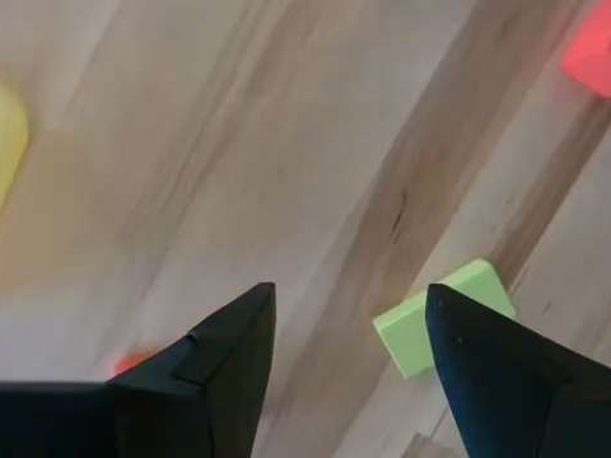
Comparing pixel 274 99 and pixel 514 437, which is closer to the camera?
pixel 514 437

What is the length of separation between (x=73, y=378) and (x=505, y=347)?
20.0 cm

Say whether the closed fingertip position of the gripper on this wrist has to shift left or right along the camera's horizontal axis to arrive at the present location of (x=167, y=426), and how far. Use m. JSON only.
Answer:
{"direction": "left", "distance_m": 0.029}

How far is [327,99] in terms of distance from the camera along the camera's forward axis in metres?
0.187

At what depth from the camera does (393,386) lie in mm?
204

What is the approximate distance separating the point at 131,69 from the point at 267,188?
7.9 cm

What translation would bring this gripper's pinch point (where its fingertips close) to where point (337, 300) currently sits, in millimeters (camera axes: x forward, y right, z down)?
(89, 1, 15)

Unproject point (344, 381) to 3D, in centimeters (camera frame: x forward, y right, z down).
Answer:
(20.3, 1.9, 7.6)

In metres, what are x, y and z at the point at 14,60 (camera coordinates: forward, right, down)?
(0.181, -0.125, -0.073)

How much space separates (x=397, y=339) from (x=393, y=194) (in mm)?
68

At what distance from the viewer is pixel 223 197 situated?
0.191m

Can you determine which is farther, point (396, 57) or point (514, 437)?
point (396, 57)

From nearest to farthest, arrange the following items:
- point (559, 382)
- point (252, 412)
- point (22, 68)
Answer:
point (559, 382) < point (252, 412) < point (22, 68)

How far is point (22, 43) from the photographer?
0.181 metres

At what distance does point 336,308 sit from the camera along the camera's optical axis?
0.198 meters

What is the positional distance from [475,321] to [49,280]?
7.41 inches

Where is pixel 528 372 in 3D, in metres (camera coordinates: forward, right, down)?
(0.064, 0.036, 0.023)

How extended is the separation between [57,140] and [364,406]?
19.0 cm

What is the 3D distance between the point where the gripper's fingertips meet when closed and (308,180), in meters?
0.093

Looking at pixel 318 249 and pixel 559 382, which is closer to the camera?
pixel 559 382

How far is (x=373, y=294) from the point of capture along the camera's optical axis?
19.8 cm

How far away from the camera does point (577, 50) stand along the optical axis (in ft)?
0.592

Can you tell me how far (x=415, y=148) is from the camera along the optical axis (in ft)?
0.626

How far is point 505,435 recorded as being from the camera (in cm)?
7.0

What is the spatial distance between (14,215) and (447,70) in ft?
0.679

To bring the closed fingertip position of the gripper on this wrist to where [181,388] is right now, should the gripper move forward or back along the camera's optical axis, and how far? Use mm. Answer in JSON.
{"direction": "back", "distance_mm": 52}

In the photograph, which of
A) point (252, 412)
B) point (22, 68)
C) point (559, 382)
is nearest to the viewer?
point (559, 382)
